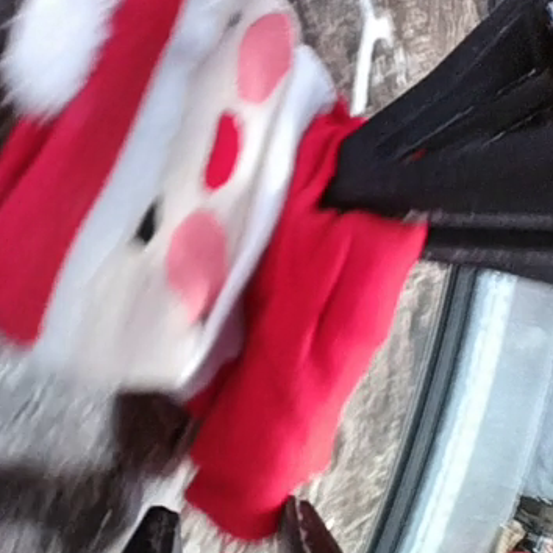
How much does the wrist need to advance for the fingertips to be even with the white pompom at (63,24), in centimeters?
0.6 cm
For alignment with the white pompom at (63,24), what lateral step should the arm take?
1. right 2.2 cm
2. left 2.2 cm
2
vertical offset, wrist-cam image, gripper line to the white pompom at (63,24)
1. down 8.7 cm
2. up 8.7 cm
2
